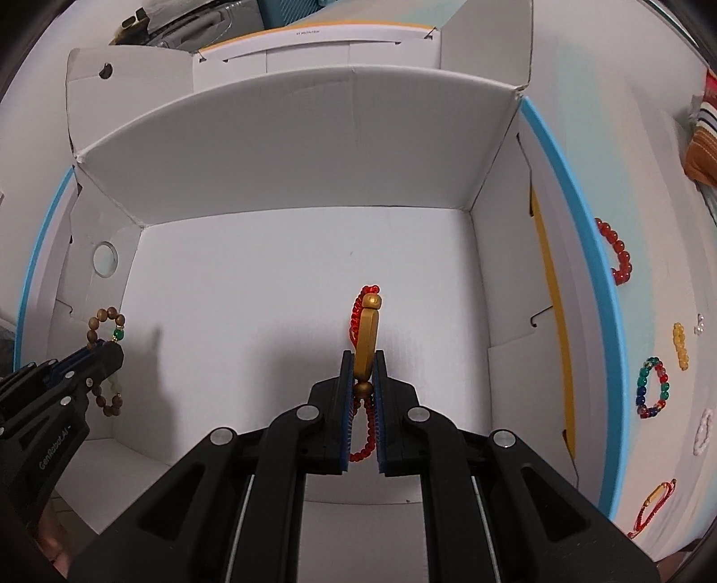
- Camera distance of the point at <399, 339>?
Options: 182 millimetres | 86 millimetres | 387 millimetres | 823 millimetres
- 182 millimetres
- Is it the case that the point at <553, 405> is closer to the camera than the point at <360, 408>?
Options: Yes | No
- Yes
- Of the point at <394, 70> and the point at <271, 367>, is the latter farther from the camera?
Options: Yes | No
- Yes
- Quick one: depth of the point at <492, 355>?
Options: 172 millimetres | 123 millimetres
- 172 millimetres
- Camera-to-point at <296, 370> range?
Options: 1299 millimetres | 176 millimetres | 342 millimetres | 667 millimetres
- 176 millimetres
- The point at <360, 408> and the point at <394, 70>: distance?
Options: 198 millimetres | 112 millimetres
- 198 millimetres
